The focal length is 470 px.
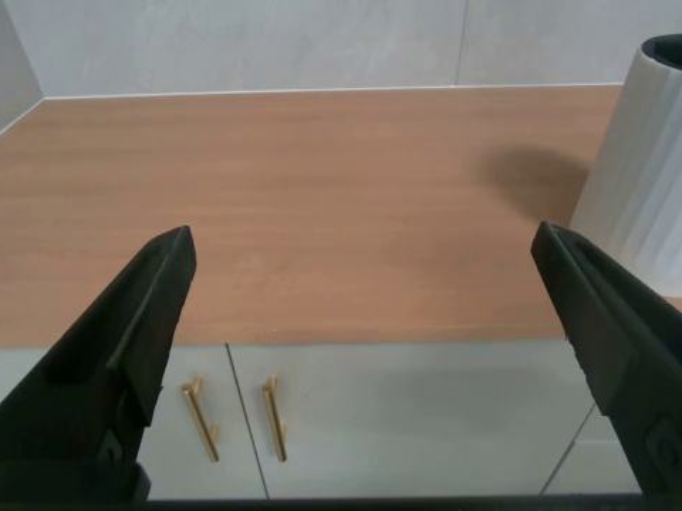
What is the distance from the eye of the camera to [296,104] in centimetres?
82.4

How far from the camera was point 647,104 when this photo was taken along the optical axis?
380mm

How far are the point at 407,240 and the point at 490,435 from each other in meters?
0.282

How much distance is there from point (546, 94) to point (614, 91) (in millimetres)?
128

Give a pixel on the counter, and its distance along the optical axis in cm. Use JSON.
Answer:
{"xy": [306, 169], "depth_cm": 64.0}

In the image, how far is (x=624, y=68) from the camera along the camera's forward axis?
0.866 metres

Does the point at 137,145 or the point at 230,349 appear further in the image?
the point at 137,145

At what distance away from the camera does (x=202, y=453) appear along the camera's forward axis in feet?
1.995

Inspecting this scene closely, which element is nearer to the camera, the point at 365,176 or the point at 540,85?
the point at 365,176

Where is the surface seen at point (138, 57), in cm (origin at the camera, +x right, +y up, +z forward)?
(-37.0, 36.1, 83.5)

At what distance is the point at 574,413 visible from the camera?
55.0 cm

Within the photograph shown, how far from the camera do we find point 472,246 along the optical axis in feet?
1.668

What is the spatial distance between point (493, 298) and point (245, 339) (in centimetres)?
23.7

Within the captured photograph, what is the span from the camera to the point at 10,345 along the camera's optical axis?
417 millimetres

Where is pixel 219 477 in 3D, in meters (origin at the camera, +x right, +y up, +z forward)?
(-0.181, -0.331, 0.678)

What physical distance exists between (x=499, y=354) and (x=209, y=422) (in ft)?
1.111

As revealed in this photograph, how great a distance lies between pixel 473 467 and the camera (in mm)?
664

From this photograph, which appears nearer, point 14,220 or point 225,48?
point 14,220
